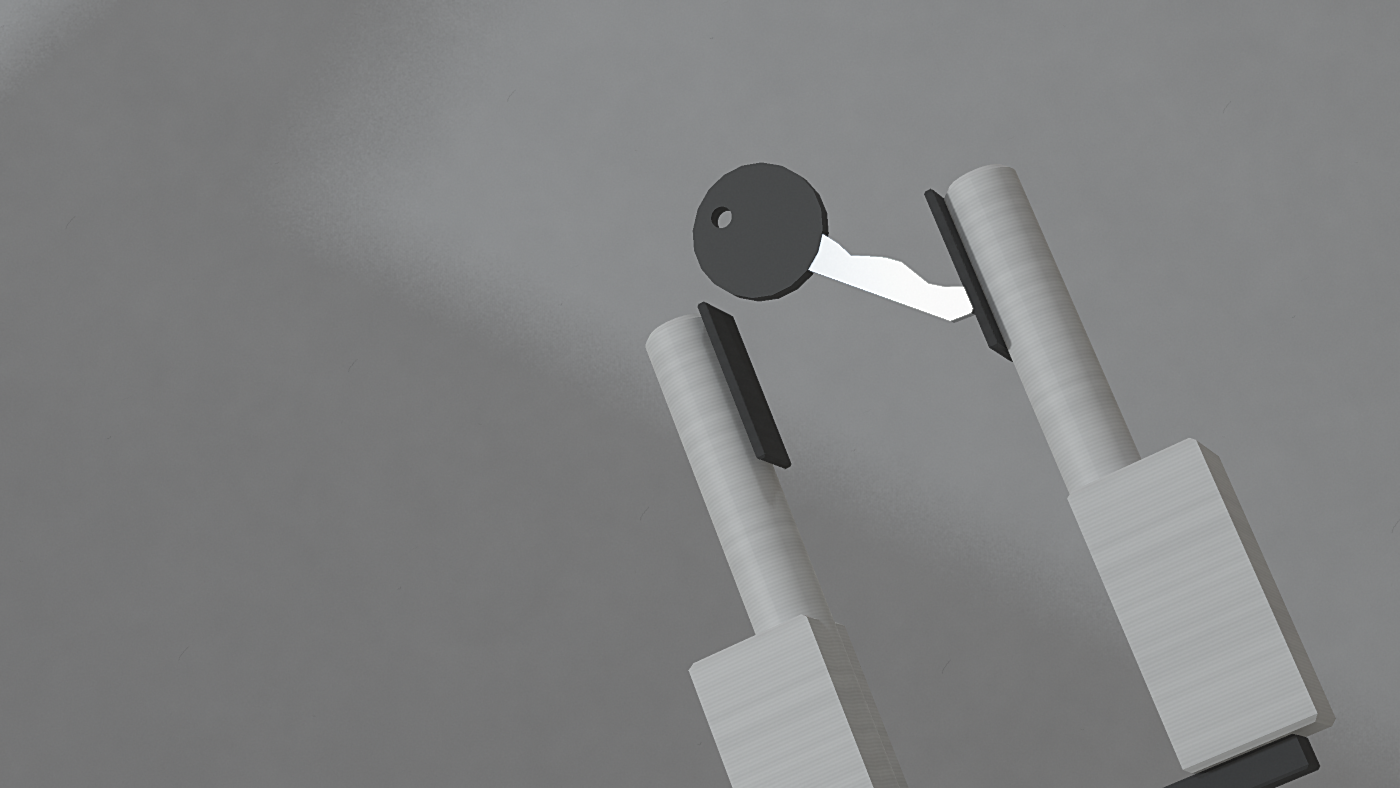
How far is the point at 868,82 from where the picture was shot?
157.7cm

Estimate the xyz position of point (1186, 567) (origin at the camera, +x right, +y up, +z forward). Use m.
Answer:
(0.080, -0.028, 0.437)

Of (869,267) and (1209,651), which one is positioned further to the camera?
(869,267)

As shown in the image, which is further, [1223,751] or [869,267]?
[869,267]

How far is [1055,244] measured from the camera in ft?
5.08

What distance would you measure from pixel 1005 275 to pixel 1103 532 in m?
0.05

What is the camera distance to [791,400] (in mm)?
1519

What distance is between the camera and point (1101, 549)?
0.44 meters

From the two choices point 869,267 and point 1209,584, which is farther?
point 869,267

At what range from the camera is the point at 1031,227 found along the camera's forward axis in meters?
0.46

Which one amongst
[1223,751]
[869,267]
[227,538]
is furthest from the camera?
[227,538]

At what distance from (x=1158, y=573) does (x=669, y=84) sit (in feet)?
3.81

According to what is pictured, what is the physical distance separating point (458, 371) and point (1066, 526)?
1.165 ft

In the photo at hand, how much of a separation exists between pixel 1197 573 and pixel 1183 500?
0.01 m

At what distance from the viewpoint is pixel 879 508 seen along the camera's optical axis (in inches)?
59.08

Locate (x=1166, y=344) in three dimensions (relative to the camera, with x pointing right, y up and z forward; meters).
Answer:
(0.267, 0.028, 1.530)

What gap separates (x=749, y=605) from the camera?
0.47 m

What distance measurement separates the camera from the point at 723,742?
461mm

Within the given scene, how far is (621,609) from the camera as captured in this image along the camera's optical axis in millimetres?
1483

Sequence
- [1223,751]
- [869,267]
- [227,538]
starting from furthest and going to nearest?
[227,538]
[869,267]
[1223,751]

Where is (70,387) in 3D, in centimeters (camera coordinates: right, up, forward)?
(-35.8, 0.4, 152.1)

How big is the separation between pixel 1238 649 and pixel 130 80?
4.072 ft

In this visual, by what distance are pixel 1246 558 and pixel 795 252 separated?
10.0cm
